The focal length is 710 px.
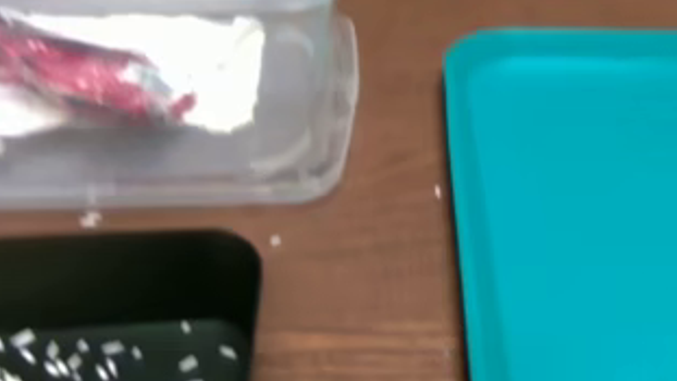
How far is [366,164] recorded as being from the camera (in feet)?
1.237

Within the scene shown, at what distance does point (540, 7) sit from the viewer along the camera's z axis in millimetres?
519

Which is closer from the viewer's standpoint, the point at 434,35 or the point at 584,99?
the point at 584,99

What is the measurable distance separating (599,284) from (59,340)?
0.710ft

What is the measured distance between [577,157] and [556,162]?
0.013 m

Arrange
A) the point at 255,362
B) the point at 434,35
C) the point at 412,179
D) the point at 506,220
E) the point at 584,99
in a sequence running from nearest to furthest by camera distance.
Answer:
1. the point at 255,362
2. the point at 506,220
3. the point at 412,179
4. the point at 584,99
5. the point at 434,35

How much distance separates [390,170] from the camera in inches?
14.58

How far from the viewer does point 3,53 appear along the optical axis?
32.3 centimetres

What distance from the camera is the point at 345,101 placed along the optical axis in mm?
414

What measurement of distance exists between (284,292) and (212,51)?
0.348ft

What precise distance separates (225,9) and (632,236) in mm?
205

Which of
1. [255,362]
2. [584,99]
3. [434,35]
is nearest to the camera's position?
[255,362]

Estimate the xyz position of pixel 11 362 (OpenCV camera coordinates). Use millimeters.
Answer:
(-117, 63, 287)

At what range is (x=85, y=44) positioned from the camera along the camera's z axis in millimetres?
315

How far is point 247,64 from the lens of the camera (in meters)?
0.318

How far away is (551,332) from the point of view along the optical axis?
0.277 meters

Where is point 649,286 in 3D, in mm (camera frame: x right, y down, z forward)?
(135, 42, 291)

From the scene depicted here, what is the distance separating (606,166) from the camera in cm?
35.9

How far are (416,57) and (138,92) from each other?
19.2 cm

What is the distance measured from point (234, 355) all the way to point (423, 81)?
22.4cm

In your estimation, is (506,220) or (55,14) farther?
(506,220)

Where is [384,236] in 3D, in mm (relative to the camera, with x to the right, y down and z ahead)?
(22, 21, 332)
